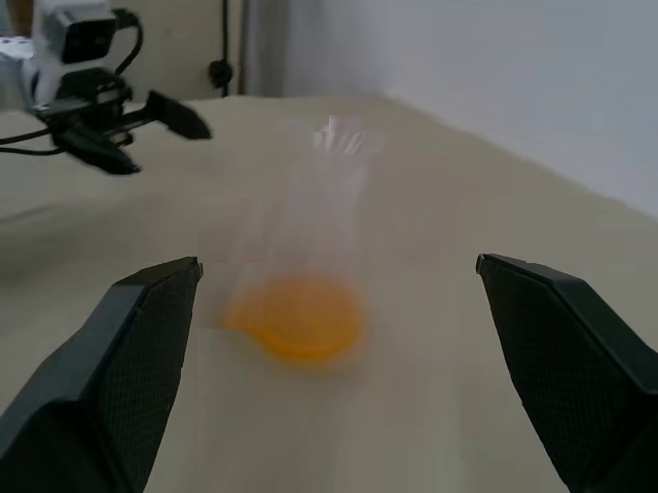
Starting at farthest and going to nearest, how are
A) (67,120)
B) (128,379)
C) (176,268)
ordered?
1. (67,120)
2. (176,268)
3. (128,379)

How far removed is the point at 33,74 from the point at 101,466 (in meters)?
0.338

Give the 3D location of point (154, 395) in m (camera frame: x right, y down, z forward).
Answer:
(-0.030, 0.027, 0.072)

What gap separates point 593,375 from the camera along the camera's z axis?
6.3 centimetres

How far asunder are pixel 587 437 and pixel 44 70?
357mm

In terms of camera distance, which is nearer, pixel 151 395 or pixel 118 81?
pixel 151 395

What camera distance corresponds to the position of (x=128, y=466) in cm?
6.4

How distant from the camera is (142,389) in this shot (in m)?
0.067

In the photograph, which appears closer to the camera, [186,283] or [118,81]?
[186,283]

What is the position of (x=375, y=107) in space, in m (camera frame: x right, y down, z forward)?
(0.110, -0.293, 0.854)

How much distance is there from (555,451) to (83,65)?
347 millimetres

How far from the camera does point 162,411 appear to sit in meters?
0.075

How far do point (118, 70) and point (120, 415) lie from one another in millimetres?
325

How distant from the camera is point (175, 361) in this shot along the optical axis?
8.3cm

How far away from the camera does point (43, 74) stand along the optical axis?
283 mm

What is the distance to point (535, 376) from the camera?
7.6 centimetres

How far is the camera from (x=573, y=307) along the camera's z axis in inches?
2.69

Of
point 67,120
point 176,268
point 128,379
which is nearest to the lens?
point 128,379

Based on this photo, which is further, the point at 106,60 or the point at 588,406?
the point at 106,60

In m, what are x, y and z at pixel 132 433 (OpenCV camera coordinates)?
(-0.031, 0.030, 0.064)

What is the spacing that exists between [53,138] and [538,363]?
31.9 cm

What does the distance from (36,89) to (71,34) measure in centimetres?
6.0

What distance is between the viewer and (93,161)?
0.276 m
